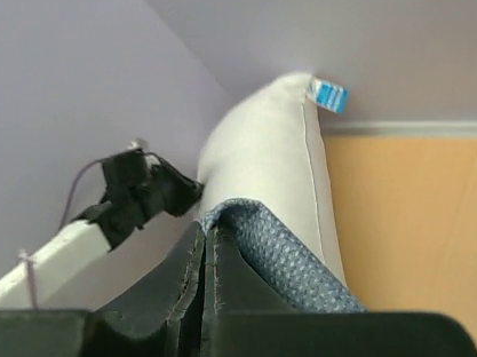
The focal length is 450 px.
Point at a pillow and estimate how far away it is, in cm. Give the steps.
Pixel: (262, 155)
Endpoints: (202, 196), (328, 176)
Size in the image = √((328 − 202)² + (196 − 176)²) = 128 px
Actual size ≈ 22.2 cm
Distance = focal length × actual size ÷ size in the image = 450 × 22.2 ÷ 128 = 78.0 cm
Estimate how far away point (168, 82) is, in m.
0.978
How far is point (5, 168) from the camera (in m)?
0.777
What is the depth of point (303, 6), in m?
0.774
